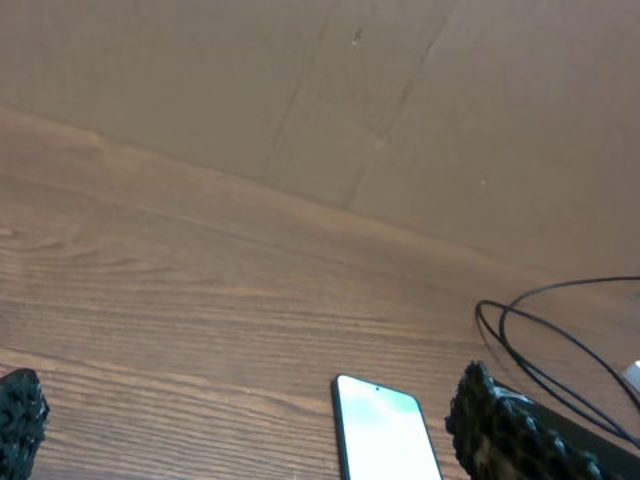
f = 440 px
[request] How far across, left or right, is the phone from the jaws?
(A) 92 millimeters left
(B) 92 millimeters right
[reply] (B)
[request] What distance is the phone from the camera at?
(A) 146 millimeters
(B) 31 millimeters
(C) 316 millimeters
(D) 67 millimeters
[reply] (C)
